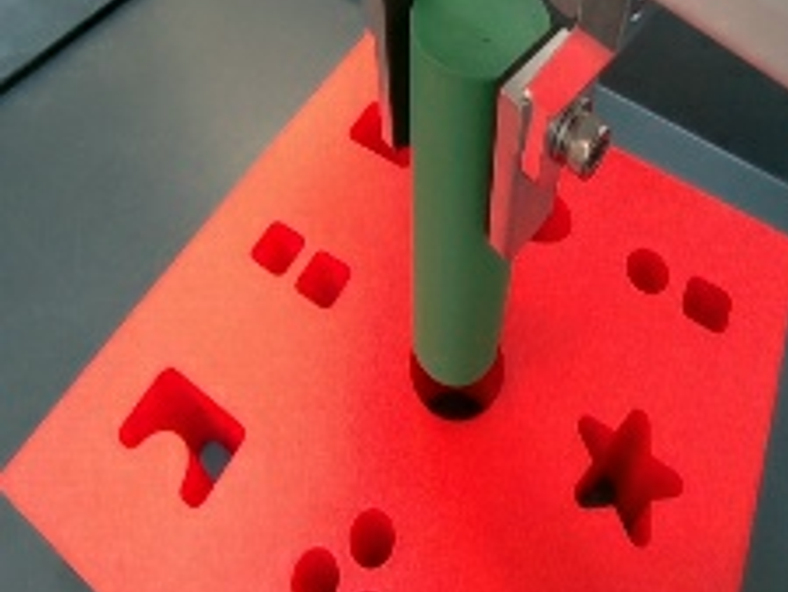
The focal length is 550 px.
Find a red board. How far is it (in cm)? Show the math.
Pixel: (358, 551)
Edge pixels: (134, 311), (739, 571)
Apparent size = sqrt((739 - 134)^2 + (571 - 311)^2) = 659 px
True size: about 23.1 cm
Distance from the camera = focal length * true size / apparent size = 550 * 23.1 / 659 = 19.3 cm
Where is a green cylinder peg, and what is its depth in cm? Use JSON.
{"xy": [467, 29], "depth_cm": 12.6}
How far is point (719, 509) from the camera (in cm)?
18.3
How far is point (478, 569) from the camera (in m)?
0.17
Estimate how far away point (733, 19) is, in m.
0.07
